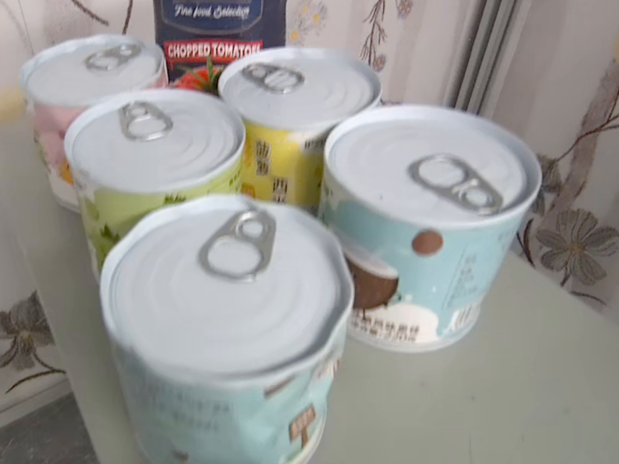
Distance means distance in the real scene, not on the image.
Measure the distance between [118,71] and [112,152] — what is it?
7.2 cm

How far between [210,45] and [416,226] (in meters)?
0.148

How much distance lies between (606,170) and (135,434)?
735 millimetres

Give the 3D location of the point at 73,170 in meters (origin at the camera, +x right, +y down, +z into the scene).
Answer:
(-0.093, -0.023, 0.183)

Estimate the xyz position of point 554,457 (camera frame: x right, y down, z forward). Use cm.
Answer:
(8.0, 7.3, 18.3)

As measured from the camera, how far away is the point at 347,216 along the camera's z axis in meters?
0.186

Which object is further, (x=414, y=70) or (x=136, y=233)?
(x=414, y=70)

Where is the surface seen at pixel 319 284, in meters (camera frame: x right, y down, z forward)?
(0.002, 0.015, 0.150)

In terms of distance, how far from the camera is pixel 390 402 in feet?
0.629

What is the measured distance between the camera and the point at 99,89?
0.231 meters

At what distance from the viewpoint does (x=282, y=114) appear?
225 mm

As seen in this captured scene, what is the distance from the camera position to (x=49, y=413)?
20.68 inches

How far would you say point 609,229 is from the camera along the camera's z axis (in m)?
0.769

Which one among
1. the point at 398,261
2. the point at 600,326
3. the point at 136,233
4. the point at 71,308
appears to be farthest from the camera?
the point at 600,326

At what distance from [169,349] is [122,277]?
1.21 inches

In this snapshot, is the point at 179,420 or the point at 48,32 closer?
the point at 179,420

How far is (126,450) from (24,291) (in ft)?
1.398

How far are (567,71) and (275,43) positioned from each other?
58.7cm

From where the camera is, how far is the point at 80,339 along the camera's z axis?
0.637 ft

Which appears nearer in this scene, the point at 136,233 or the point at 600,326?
the point at 136,233

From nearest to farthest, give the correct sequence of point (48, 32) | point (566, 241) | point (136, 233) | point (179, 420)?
point (179, 420) < point (136, 233) < point (48, 32) < point (566, 241)

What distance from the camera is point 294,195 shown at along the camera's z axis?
234 millimetres

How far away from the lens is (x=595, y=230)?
78.2 centimetres
